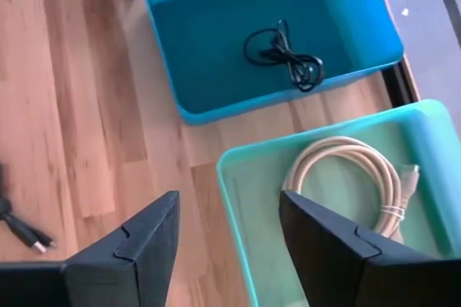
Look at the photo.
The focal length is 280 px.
### In the left-right direction, how far is the blue bin seen at (270, 51) from the fingers? Tell me briefly.
Around 2.5 inches to the right.

### Along the gripper's pointing direction, would the green bin seen at (433, 146) lie beyond a 10 inches advance?
nope

### Which way, and how far, should the hand shift sideways to be centered on the green bin seen at (433, 146)? Tell me briefly.
Estimate: 9.5 inches to the right.

